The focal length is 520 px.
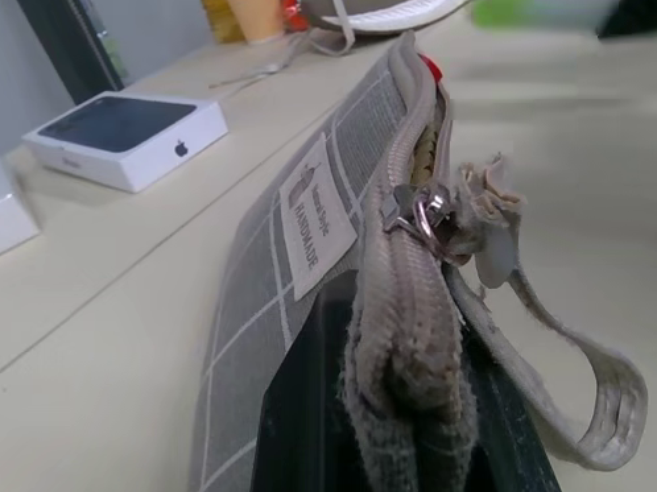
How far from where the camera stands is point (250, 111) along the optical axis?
43.5cm

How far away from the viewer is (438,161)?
10.1 centimetres

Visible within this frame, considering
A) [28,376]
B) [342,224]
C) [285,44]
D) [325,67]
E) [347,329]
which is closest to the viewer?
[347,329]

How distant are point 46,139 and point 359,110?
37.3 centimetres

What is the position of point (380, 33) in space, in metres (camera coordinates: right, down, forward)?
(0.049, -0.199, 0.489)

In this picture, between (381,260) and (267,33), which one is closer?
(381,260)

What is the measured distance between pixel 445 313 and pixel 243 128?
367mm

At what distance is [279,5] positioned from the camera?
24.48 inches

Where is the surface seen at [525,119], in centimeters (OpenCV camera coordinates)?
(10.4, -6.7, 27.8)

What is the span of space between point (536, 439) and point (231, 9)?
68.5 cm

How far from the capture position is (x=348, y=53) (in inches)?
19.32

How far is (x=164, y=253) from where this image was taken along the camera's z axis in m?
0.279

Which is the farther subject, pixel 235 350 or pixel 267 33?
pixel 267 33

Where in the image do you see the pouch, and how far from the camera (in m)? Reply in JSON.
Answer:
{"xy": [285, 260], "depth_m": 0.147}

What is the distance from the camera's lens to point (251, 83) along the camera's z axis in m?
0.499

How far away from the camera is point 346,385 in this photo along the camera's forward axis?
0.202 feet

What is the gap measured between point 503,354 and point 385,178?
0.110ft

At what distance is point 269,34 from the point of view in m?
0.633
